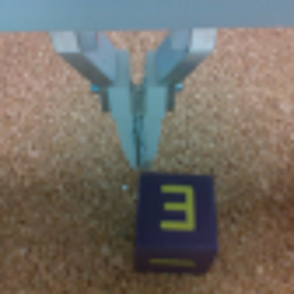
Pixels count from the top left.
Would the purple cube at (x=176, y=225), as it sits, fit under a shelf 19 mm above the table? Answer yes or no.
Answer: no
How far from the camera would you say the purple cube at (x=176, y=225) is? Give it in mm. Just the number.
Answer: 154
